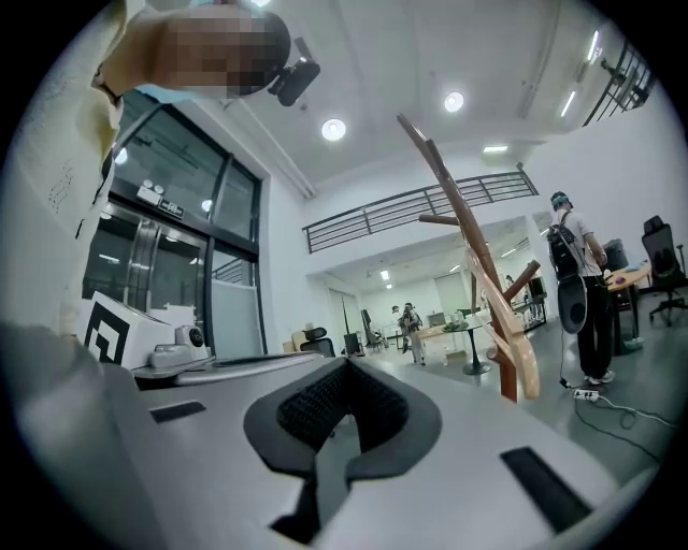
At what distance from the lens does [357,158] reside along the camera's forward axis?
13.759 feet

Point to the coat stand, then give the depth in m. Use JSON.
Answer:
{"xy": [445, 177], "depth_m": 0.299}

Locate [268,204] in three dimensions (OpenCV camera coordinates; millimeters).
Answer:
(-1748, -1602, 3227)

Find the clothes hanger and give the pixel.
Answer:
[517, 345]

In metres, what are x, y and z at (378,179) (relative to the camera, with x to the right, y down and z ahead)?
(0.929, -2.807, 4.251)

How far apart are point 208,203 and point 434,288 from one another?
8.82 meters

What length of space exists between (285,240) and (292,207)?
1276 mm

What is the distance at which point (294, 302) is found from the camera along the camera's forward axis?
130.61 inches

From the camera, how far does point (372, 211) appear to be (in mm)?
4023

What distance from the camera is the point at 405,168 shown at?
4.11m

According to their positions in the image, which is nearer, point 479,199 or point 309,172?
point 479,199

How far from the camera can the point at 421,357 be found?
12.437 ft

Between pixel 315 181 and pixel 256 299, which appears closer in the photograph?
pixel 256 299

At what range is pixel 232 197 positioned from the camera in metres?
2.75

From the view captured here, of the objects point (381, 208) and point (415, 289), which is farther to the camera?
point (415, 289)

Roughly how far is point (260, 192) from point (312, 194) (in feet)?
5.85

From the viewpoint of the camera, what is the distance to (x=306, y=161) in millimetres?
3989

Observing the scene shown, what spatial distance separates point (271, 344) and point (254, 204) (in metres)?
3.09

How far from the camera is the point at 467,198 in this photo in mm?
3315
